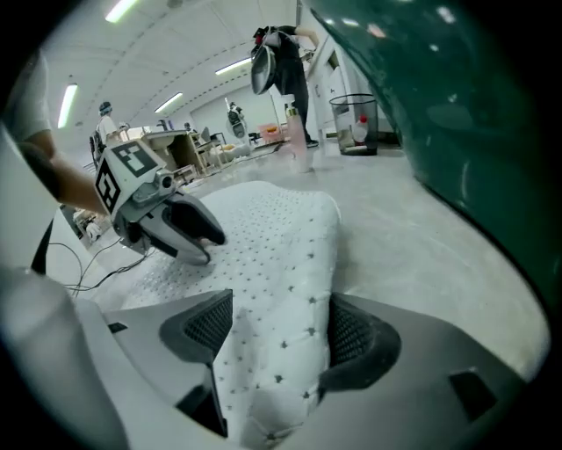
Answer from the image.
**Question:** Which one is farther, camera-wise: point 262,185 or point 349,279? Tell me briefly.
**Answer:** Point 262,185 is farther.

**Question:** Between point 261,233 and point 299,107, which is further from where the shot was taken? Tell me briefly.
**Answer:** I'd go with point 299,107.

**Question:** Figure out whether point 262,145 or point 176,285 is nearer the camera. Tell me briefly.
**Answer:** It looks like point 176,285 is nearer.

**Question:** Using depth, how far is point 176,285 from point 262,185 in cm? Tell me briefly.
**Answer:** They're about 35.3cm apart.

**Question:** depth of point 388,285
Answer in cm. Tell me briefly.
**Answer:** Roughly 9.4cm from the viewpoint.

